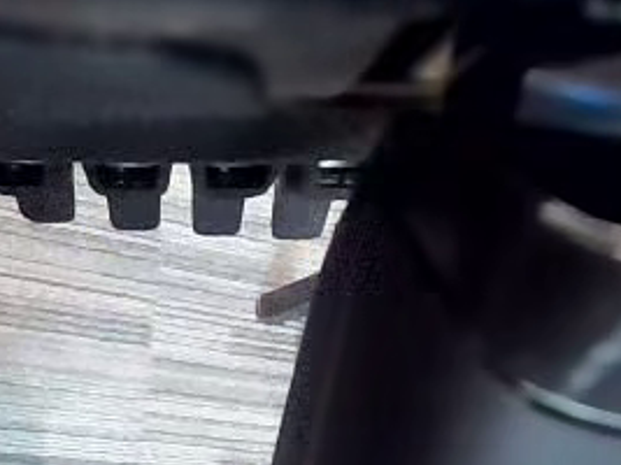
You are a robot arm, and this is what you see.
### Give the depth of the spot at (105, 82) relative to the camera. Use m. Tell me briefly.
The depth of the spot at (105, 82) is 0.051 m.

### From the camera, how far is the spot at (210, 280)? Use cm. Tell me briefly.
Along the camera's viewing axis, the spot at (210, 280) is 59.2 cm out.

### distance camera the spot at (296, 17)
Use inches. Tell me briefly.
The spot at (296, 17) is at a depth of 1.9 in.

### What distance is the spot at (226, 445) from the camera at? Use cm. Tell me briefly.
In camera coordinates, the spot at (226, 445) has a depth of 57.2 cm.

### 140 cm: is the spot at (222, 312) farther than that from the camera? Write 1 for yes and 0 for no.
0

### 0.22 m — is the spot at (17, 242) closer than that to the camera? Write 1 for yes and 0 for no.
0

